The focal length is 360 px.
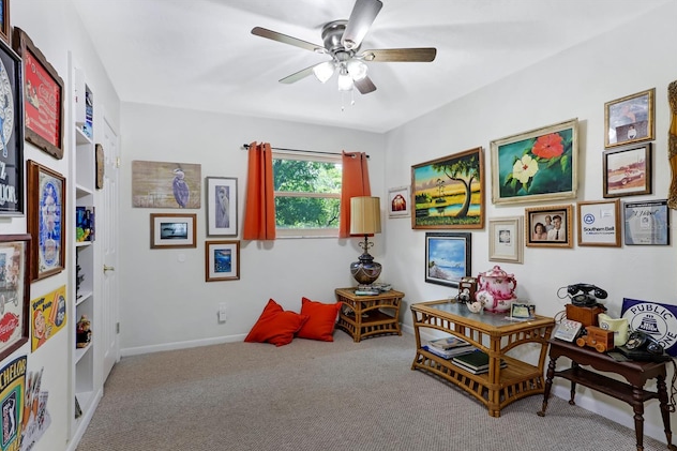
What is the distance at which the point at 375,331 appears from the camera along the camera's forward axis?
3903 millimetres

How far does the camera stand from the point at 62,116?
5.56 ft

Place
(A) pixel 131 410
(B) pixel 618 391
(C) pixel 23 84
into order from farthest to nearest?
(A) pixel 131 410 → (B) pixel 618 391 → (C) pixel 23 84

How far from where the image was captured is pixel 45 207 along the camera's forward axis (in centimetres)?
151

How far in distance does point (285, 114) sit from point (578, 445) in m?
3.62

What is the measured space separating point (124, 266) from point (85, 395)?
146cm

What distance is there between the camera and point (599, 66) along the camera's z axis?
2.33 meters

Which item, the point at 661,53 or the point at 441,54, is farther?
the point at 441,54

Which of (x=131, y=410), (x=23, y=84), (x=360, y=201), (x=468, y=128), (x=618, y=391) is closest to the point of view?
(x=23, y=84)

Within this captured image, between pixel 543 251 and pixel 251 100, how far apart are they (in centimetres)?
287

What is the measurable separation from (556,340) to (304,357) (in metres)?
2.07

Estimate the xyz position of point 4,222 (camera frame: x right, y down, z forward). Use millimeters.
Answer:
(-1091, -10, 1170)

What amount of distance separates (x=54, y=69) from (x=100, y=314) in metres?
1.68

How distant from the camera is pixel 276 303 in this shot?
3.98 metres

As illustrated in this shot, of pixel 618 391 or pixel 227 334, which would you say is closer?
pixel 618 391

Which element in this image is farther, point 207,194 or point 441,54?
point 207,194

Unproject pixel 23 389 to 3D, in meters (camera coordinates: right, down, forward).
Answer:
(-1.15, 0.60, 1.30)

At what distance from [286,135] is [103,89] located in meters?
1.85

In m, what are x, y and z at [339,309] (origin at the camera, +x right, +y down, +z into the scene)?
(0.01, 0.93, 4.00)

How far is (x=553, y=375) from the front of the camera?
2239mm

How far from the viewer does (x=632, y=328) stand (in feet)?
6.91

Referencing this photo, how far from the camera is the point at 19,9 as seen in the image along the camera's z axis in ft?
4.24

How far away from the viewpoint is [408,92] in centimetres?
327
